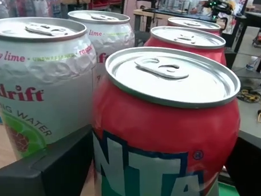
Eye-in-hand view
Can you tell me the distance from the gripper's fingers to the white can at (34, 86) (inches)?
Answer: 2.9 inches
